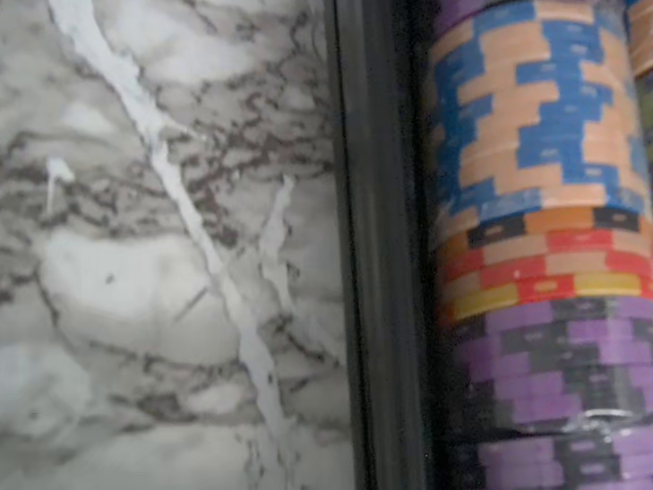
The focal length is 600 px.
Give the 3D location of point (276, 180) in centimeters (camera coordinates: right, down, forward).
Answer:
(-1.0, -1.2, 13.2)

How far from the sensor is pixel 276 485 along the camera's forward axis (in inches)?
4.50

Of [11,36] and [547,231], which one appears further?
[11,36]

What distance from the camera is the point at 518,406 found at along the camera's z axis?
8.5cm

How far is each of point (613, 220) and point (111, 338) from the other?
0.292ft

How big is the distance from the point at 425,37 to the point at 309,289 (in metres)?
0.050

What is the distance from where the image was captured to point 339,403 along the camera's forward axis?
122mm

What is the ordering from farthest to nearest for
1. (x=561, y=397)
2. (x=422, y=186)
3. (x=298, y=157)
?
(x=298, y=157)
(x=422, y=186)
(x=561, y=397)

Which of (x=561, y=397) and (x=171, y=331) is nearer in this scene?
(x=561, y=397)

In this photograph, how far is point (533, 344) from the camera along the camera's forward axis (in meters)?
0.087

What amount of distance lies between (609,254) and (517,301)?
16mm

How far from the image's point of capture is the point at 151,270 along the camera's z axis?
4.72 inches

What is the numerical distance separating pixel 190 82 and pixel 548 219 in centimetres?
7.9

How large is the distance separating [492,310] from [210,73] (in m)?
0.078

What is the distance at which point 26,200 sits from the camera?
11.8cm

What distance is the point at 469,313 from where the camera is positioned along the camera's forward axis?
9.4 centimetres

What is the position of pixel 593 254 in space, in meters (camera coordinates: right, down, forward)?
(0.041, 0.002, 0.089)

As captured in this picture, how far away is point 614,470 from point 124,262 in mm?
92

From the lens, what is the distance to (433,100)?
10.7 centimetres

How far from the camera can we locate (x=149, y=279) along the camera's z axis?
119mm

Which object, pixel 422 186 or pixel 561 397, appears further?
pixel 422 186

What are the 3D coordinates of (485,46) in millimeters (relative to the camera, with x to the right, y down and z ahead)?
(27, -30, 102)

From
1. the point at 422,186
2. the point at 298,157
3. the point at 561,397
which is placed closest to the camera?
the point at 561,397
